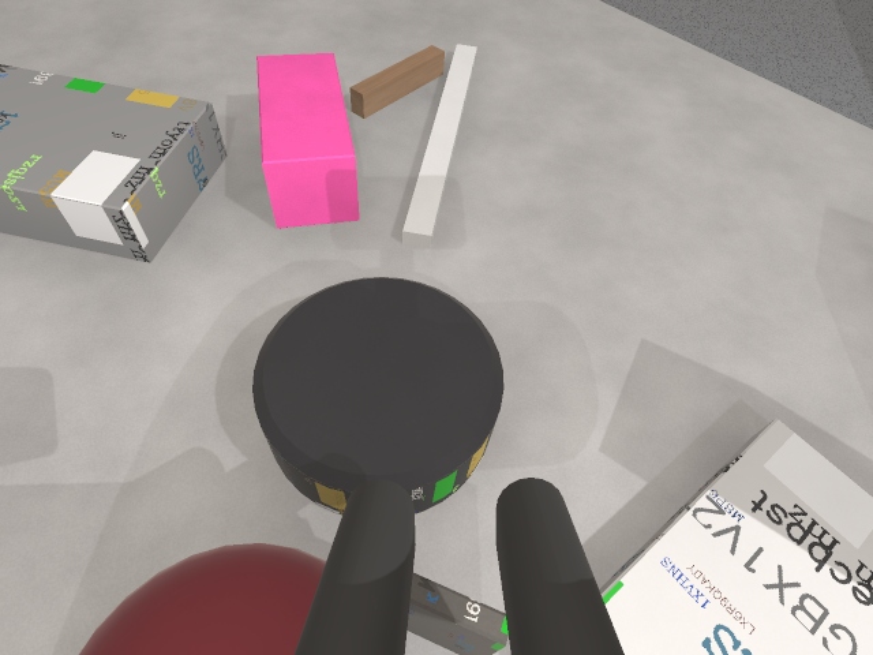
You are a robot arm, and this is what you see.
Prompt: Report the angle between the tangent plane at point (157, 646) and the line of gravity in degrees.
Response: Approx. 67°

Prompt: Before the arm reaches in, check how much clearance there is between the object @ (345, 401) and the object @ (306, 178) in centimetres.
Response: Approx. 6 cm

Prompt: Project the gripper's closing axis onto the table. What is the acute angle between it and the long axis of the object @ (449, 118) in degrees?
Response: Approx. 81°

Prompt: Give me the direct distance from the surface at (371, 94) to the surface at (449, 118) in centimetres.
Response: Approx. 5 cm

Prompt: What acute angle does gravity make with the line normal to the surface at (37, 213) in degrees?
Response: Approx. 90°

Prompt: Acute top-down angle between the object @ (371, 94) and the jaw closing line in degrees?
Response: Approx. 50°

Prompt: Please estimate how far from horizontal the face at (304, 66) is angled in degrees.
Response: Approx. 0°

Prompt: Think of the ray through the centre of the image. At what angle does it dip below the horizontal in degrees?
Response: Approx. 54°

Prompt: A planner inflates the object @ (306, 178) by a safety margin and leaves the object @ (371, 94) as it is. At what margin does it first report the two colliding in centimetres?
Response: Approx. 1 cm

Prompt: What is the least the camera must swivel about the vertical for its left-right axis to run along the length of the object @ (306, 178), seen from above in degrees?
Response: Approx. 78°

